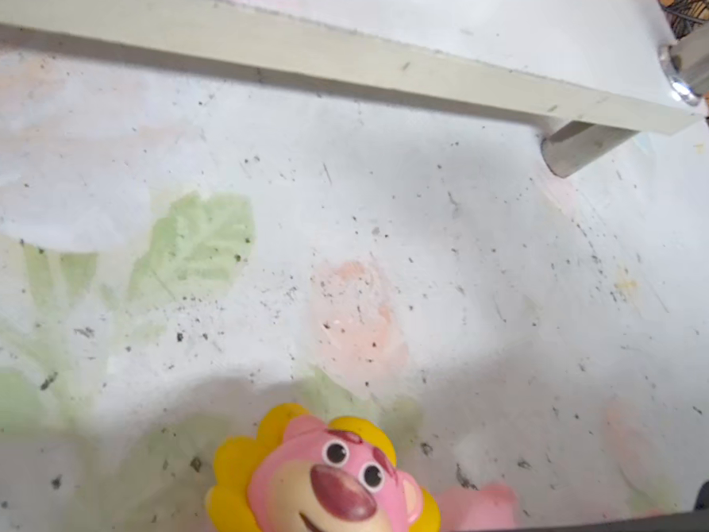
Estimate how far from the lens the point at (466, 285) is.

23.8cm

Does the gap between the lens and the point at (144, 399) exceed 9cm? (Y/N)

Y

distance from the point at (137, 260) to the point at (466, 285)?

14.1cm

